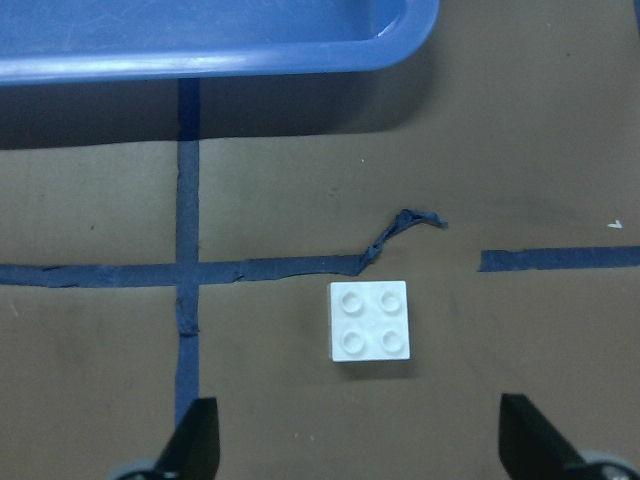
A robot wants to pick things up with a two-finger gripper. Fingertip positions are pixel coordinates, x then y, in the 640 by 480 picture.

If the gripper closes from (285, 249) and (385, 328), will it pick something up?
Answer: No

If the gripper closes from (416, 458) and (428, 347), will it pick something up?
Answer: No

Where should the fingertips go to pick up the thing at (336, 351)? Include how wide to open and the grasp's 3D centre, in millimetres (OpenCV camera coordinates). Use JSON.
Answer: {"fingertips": [[305, 319], [425, 319]], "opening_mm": 53, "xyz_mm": [19, 35, 205]}

